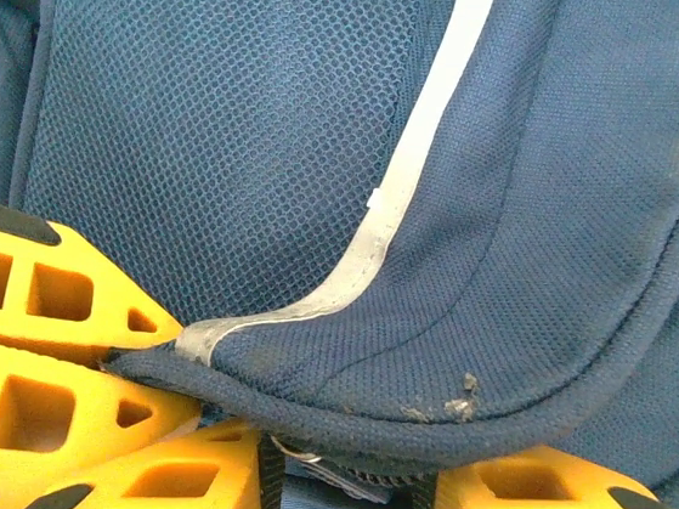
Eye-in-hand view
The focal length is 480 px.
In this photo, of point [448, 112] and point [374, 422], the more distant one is point [448, 112].
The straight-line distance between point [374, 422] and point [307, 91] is 0.081m.
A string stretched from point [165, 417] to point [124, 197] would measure 0.067m.
